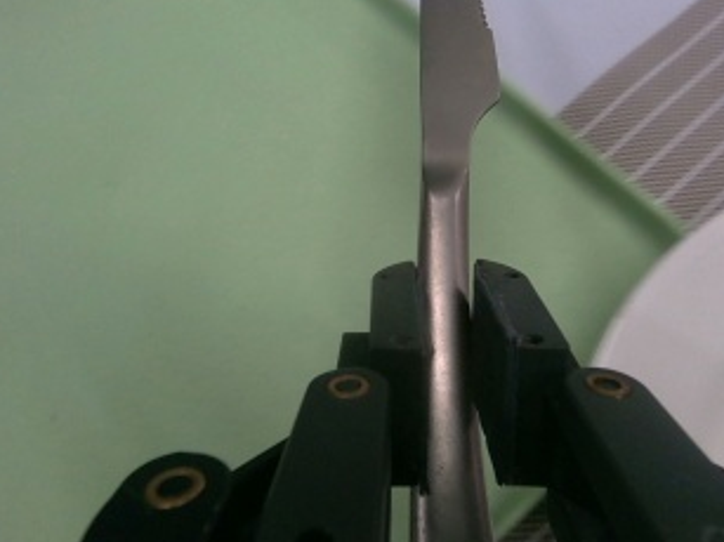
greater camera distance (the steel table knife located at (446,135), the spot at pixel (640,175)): the spot at pixel (640,175)
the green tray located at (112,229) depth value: 21.0 cm
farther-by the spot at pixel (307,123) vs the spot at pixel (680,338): 7.8 cm
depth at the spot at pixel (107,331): 19.5 cm
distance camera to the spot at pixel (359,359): 8.5 cm
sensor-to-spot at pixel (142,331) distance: 19.3 cm
